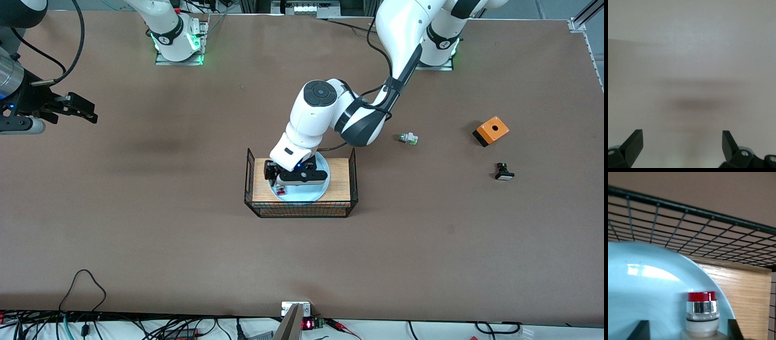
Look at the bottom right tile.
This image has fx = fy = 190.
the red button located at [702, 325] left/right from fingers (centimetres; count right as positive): 1.2
